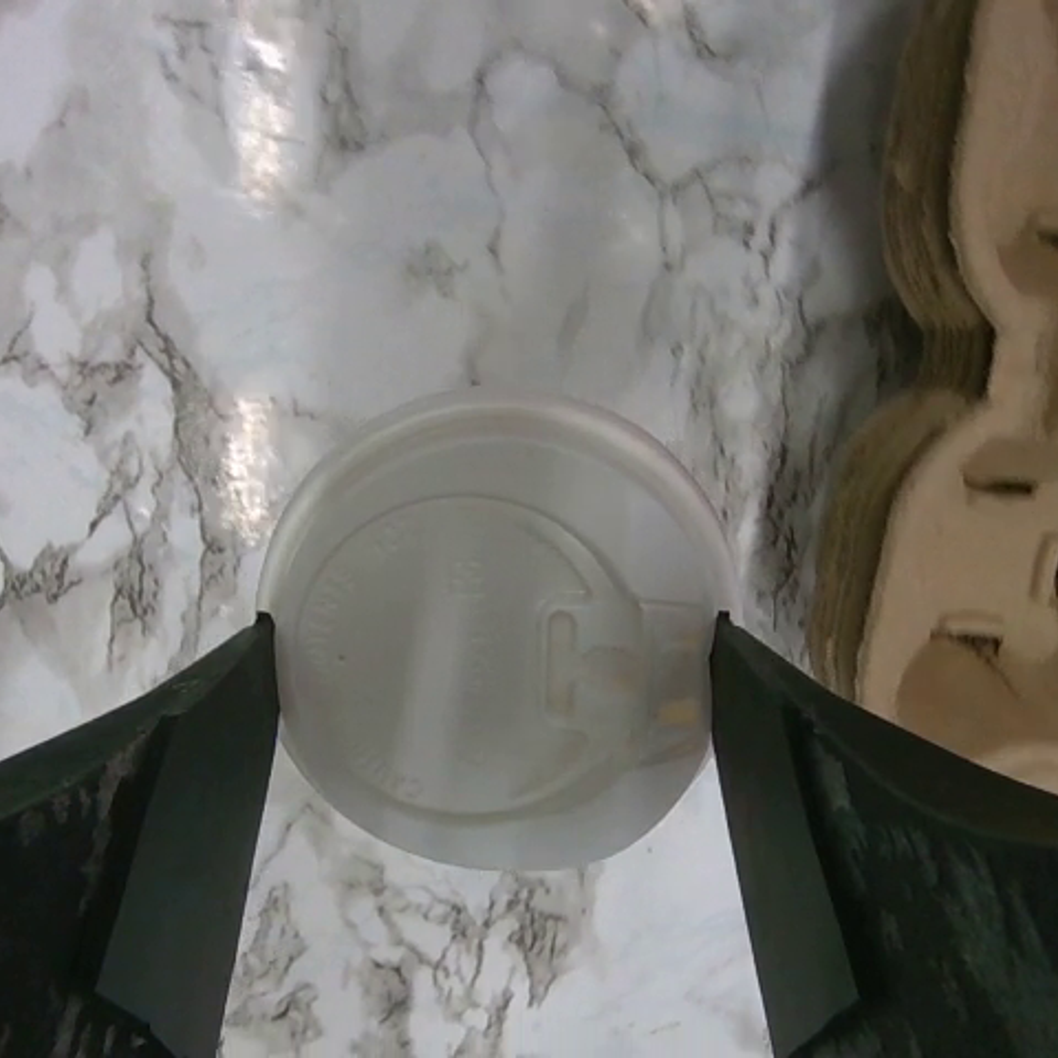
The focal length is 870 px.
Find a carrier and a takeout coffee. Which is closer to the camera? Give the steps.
Carrier: pixel (1045, 439), depth: about 19.5 cm
Takeout coffee: pixel (492, 631), depth: about 14.7 cm
Compare the depths: 14.7 < 19.5
Answer: takeout coffee
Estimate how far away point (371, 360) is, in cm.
25.0
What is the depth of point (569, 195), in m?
0.24
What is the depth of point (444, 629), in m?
0.15
